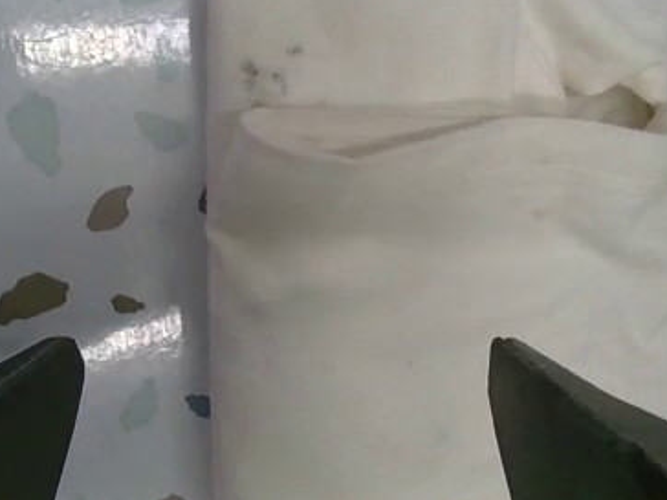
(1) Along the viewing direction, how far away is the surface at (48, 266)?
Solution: That's 0.17 m.
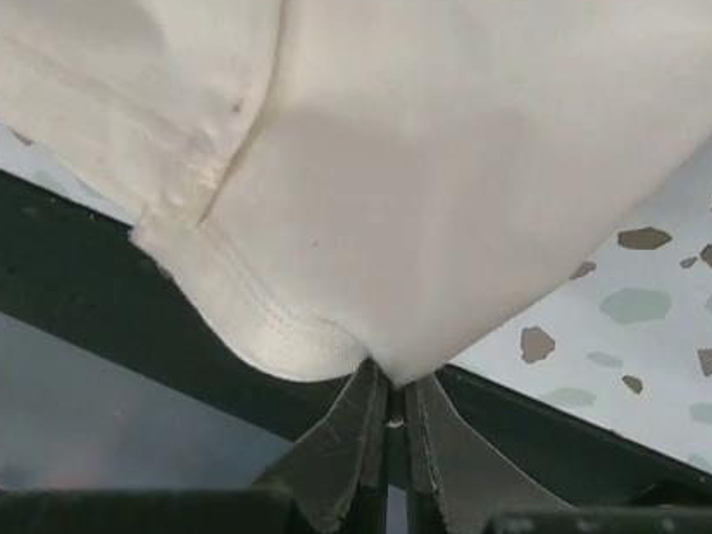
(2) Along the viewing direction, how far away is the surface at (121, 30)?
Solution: That's 0.18 m.
